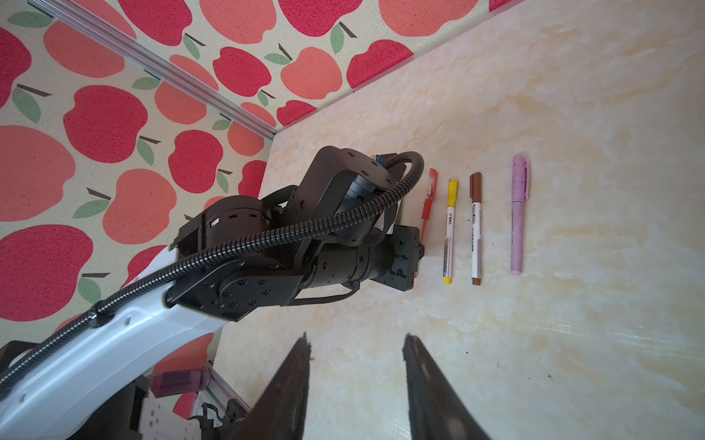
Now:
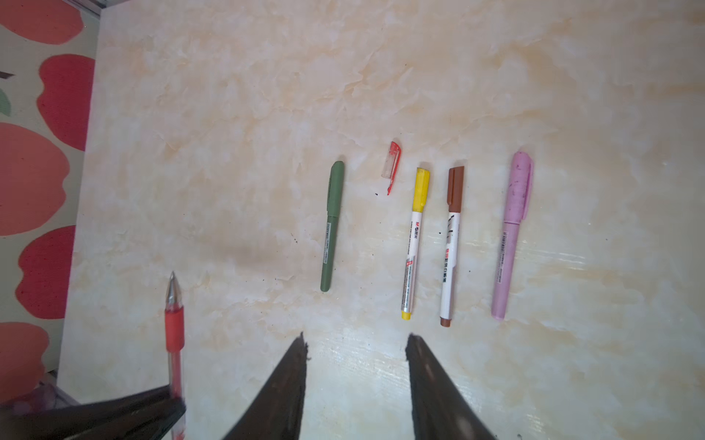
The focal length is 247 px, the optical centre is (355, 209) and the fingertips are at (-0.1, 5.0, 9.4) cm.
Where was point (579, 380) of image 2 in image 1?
[595, 318]
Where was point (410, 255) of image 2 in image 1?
[447, 236]
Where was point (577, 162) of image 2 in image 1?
[562, 154]
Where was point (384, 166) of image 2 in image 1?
[427, 184]
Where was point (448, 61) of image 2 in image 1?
[466, 115]
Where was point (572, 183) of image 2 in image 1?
[561, 169]
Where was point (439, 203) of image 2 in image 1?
[466, 201]
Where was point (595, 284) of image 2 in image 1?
[592, 237]
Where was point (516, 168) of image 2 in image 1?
[514, 165]
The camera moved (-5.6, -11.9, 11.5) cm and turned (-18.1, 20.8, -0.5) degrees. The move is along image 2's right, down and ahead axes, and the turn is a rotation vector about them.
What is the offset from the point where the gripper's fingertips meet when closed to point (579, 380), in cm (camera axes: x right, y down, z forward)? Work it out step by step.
Match in image 1: (595, 318)
Lens distortion: small
Corrected for the turn = (595, 318) rotated by (18.1, -20.8, 0.5) degrees = (452, 221)
Parallax in y = 221 - 380 = -159 px
Pixels from centre = 221 - 209 = 12 px
Depth = (focal length × move down - pixels from centre × move ahead) / parallax = (247 × (-11.9) - 12 × 11.5) / (-159) = (-2939.3 - 138) / (-159) = -3077.3 / (-159) = 19.4 cm
Right of the camera ≈ 17.6 cm
Down from the camera ≈ 12.7 cm
From the fingertips = (right, down, depth) - fingertips = (17.6, 12.7, 19.4) - (-0.1, 5.0, 9.4) = (17.7, 7.7, 10.0) cm
Would the fingertips close on that exact spot? no
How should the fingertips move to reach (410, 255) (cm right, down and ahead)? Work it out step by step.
Match in image 1: (447, 236)
Lens distortion: small
Corrected for the turn = (447, 236) rotated by (18.1, -20.8, 0.5) degrees = (353, 157)
Parallax in y = 157 - 255 = -98 px
Pixels from centre = 157 - 209 = -52 px
Depth = (focal length × move down - pixels from centre × move ahead) / parallax = (247 × (-11.9) - (-52) × 11.5) / (-98) = (-2939.3 - (-598)) / (-98) = -2341.3 / (-98) = 23.9 cm
Right of the camera ≈ 5.3 cm
Down from the camera ≈ 4.2 cm
From the fingertips = (right, down, depth) - fingertips = (5.3, 4.2, 23.9) - (-0.1, 5.0, 9.4) = (5.4, -0.8, 14.5) cm
Would the fingertips close on that exact spot? no
